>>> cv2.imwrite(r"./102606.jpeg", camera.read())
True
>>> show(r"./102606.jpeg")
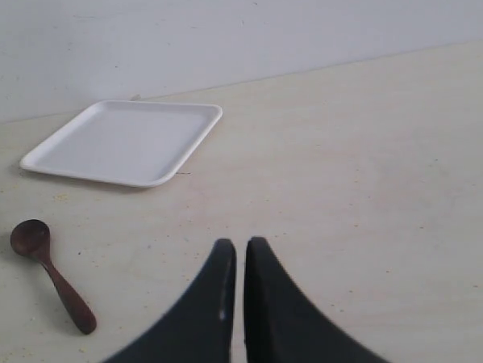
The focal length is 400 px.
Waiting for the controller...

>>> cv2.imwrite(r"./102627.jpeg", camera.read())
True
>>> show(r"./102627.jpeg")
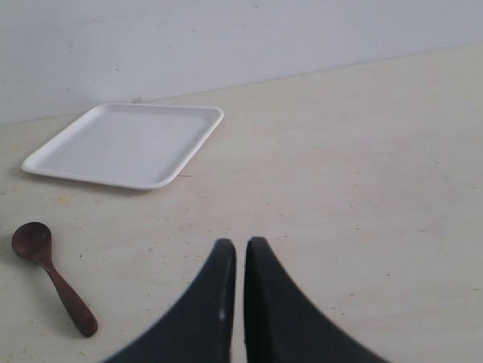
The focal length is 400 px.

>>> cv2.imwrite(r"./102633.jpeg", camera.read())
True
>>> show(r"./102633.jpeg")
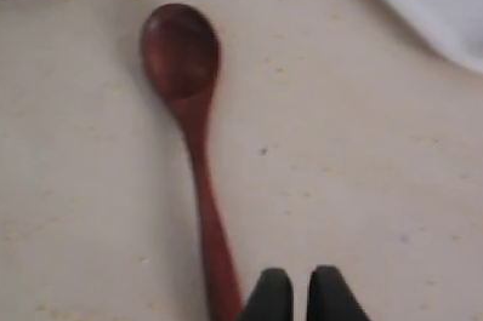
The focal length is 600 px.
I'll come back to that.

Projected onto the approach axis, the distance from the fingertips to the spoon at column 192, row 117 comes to 6.9 inches.
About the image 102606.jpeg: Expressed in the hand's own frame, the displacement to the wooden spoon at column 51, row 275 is 7.1 inches to the left, 6.6 inches down and 8.9 inches forward.
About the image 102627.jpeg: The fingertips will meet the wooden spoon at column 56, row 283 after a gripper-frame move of 6.9 inches to the left, 6.8 inches down and 8.6 inches forward.
